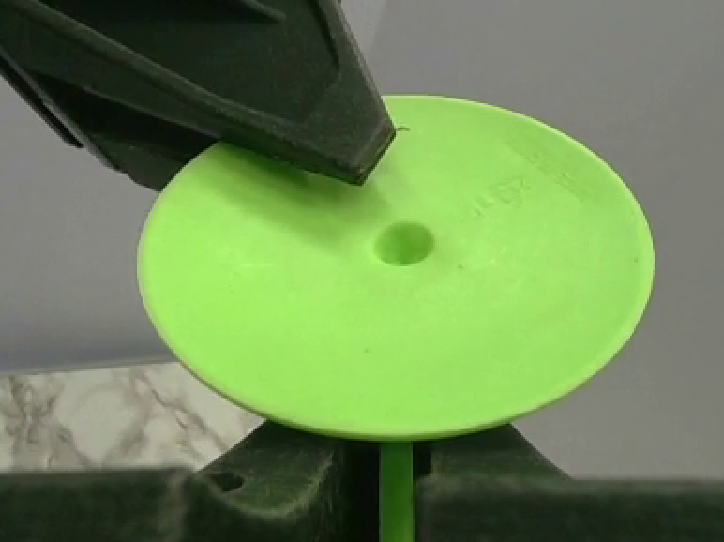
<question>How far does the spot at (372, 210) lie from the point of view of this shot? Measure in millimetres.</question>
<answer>112 millimetres</answer>
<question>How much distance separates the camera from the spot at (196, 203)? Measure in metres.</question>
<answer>0.116 metres</answer>
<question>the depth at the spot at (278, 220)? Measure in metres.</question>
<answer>0.113 metres</answer>
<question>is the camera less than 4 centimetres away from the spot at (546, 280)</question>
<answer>no</answer>
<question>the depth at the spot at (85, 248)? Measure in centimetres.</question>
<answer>88.3 centimetres</answer>
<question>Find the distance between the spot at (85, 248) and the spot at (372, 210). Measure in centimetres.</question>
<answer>83.4 centimetres</answer>
